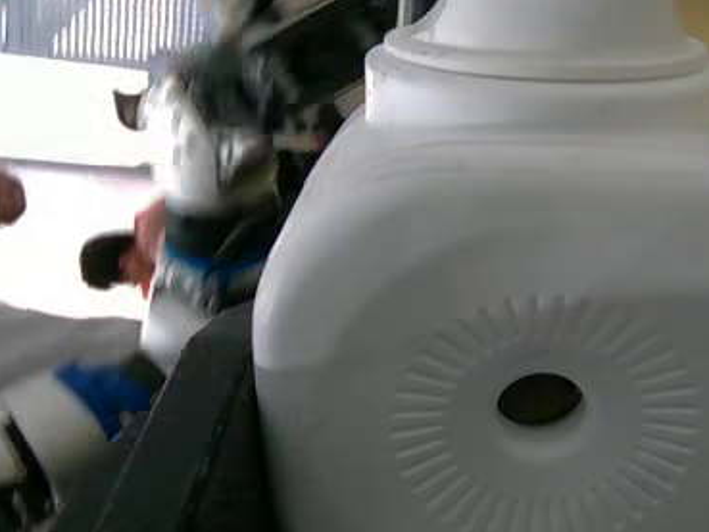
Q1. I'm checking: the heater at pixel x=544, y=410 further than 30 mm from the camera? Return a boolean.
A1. true

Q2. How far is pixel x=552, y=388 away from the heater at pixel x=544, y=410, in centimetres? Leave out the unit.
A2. 0.3

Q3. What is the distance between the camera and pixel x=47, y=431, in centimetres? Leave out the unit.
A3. 34.5

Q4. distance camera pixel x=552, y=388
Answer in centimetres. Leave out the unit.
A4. 7.4

